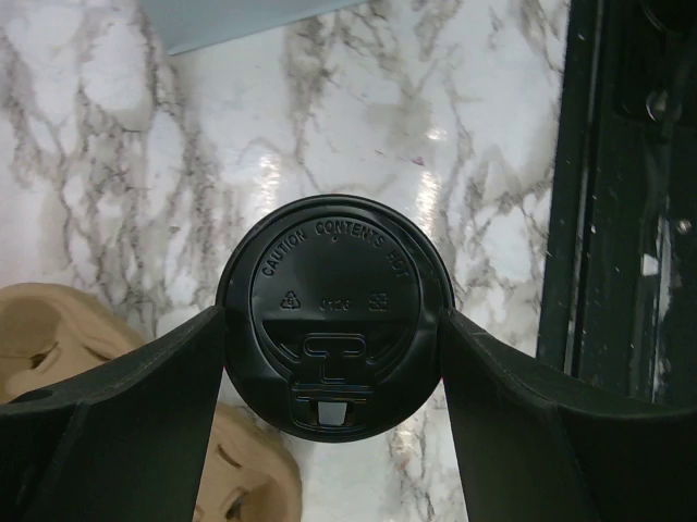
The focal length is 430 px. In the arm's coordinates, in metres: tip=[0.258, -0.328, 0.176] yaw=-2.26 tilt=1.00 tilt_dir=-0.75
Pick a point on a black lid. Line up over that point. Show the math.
Black lid: at (334, 290)
Going straight down, the gripper lands at: (333, 319)
Offset right in the image: about 0.000 m
Offset up in the image: about 0.011 m
Image right, in the arm's axes = (cos(yaw), sin(yaw)) = (cos(-2.26), sin(-2.26)) = (-0.636, -0.772)
Image up, in the arm's axes = (-sin(yaw), cos(yaw)) = (0.772, -0.636)
Move = offset right * image right + offset up * image up = 0.000 * (-0.636, -0.772) + 0.011 * (0.772, -0.636) = (0.008, -0.007) m
New position = tip + move = (0.258, -0.328) + (0.008, -0.007) = (0.266, -0.335) m
Distance to move = sqrt(0.008^2 + (-0.007)^2) = 0.011 m
Lined up before moving (within 0.02 m)? 0.011 < 0.02, so yes
